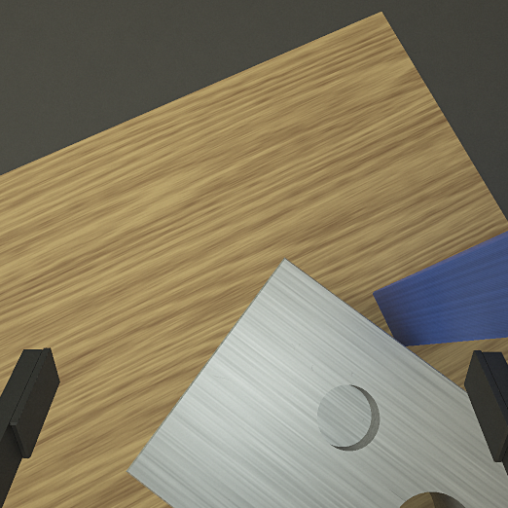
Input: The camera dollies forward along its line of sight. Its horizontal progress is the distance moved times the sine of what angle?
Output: roughly 12 degrees
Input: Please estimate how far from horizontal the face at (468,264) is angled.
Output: roughly 90 degrees
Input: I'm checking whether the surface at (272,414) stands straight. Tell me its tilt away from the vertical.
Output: roughly 90 degrees
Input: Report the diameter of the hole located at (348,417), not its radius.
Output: roughly 2.0 centimeters
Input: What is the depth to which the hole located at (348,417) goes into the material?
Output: roughly 0.9 centimeters
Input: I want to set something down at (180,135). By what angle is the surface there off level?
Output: roughly 0 degrees
